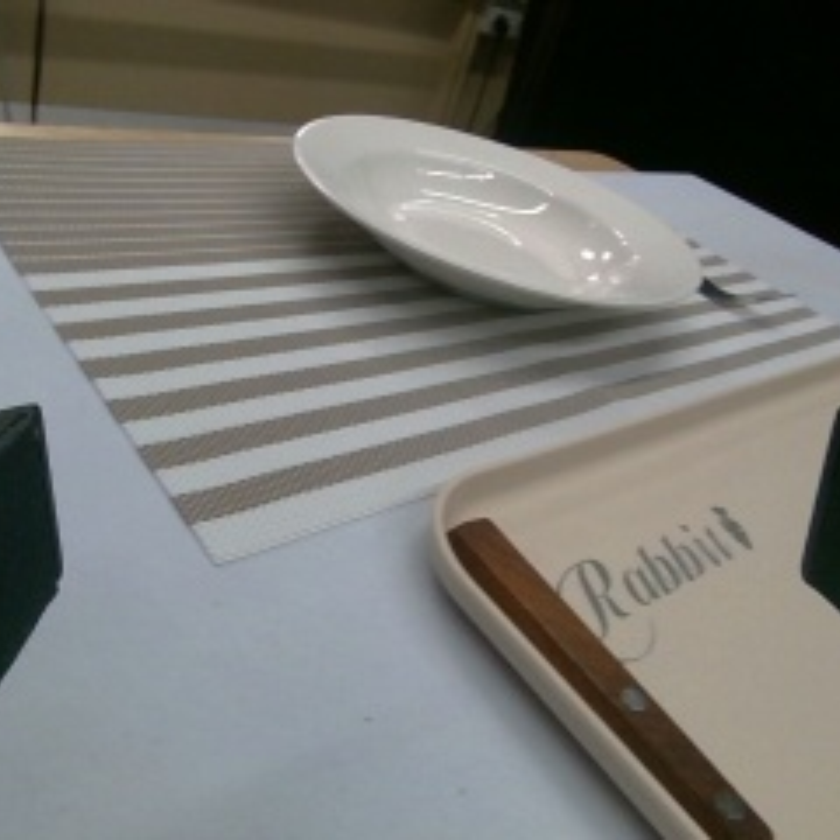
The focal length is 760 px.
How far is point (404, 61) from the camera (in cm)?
186.8
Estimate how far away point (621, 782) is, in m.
0.163
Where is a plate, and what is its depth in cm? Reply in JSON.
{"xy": [505, 225], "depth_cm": 44.3}
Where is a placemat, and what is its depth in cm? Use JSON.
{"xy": [316, 383], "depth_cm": 27.3}
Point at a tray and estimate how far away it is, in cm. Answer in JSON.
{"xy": [677, 495], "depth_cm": 26.9}
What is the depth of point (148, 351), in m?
0.262
